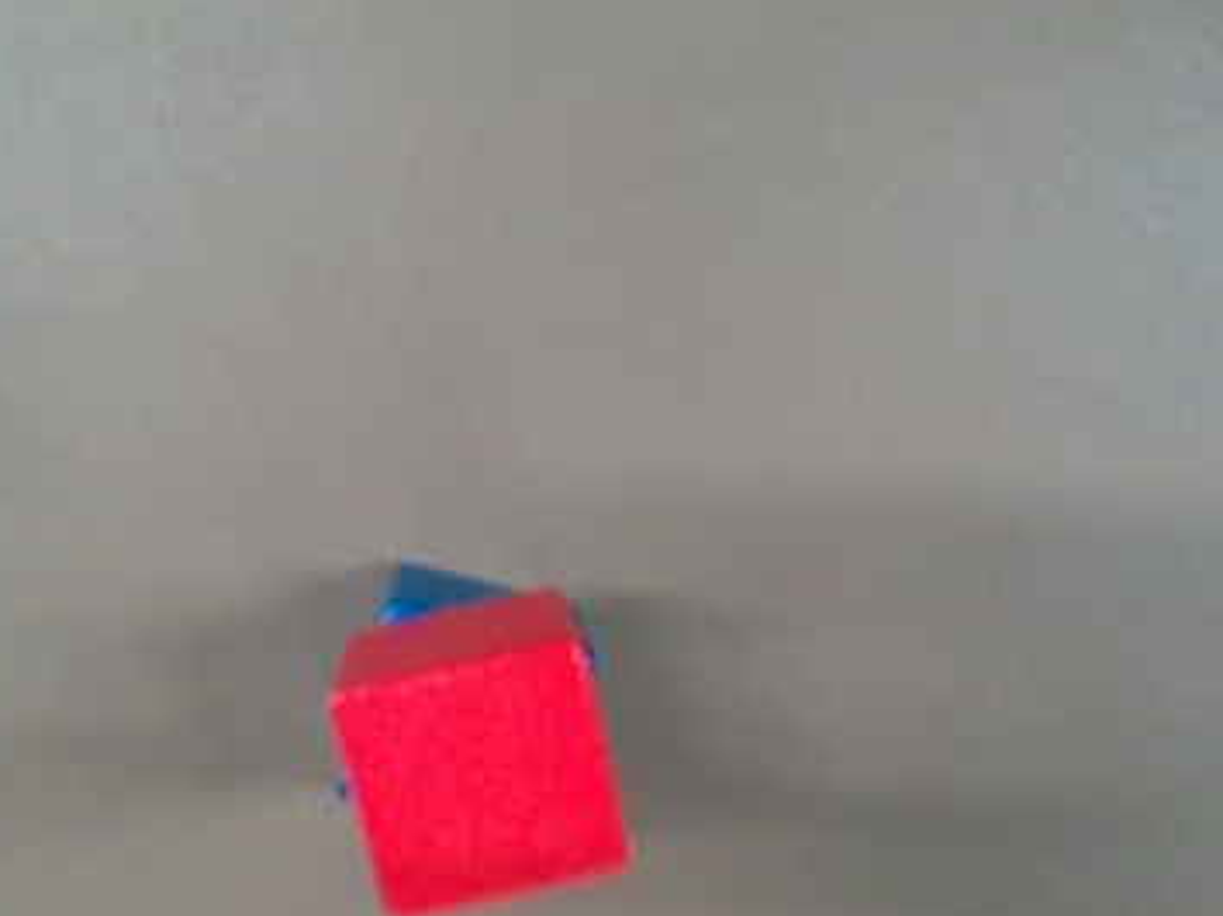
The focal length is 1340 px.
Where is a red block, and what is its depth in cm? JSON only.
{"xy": [461, 710], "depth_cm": 25.6}
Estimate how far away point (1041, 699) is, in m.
0.36
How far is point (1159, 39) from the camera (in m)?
0.32
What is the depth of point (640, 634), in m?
0.35
